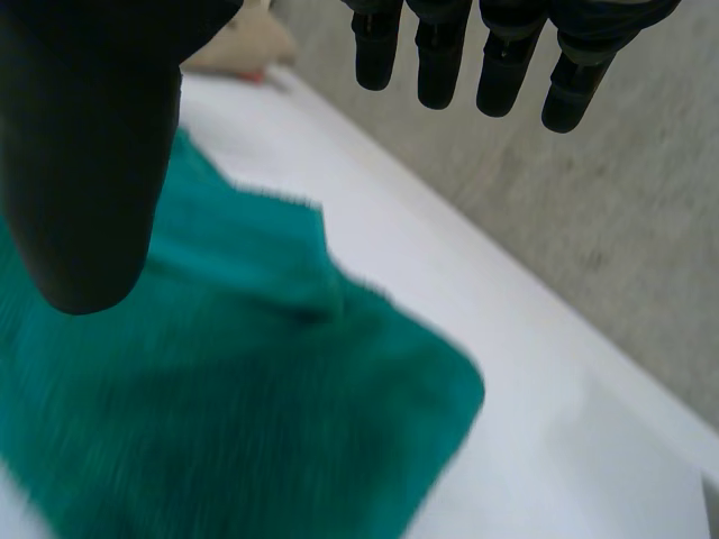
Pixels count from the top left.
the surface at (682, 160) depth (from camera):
53.8 centimeters
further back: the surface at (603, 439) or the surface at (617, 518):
the surface at (603, 439)
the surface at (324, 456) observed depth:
20.2 centimeters
